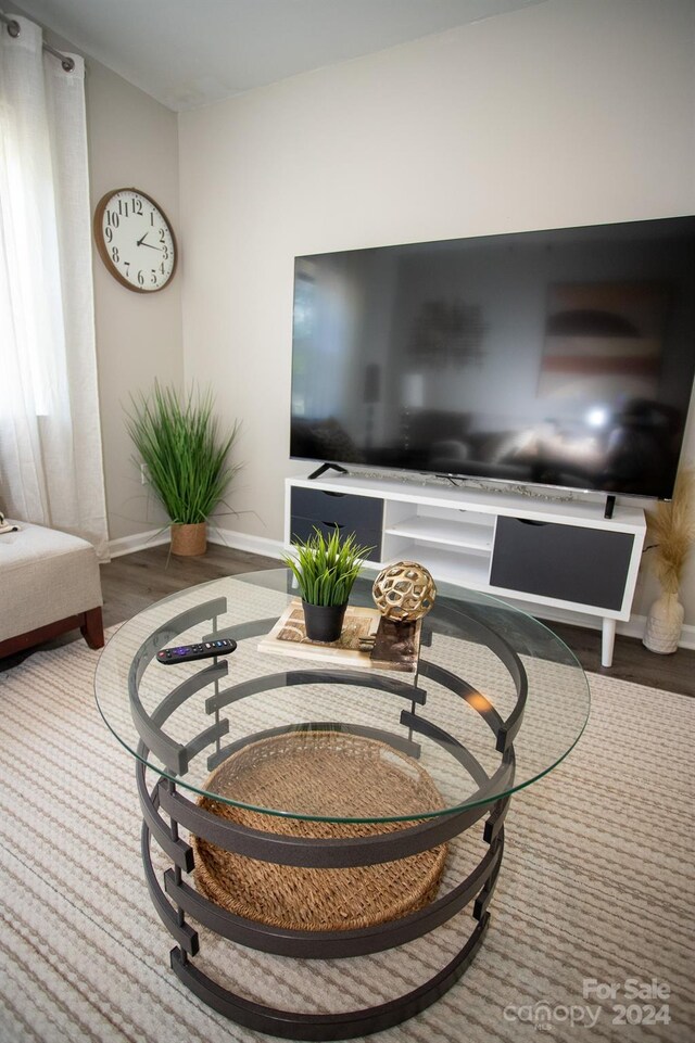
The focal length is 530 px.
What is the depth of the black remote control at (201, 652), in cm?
112.7
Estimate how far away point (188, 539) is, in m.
3.160
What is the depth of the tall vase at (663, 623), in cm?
217.0
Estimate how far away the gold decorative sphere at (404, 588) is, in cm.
120.7
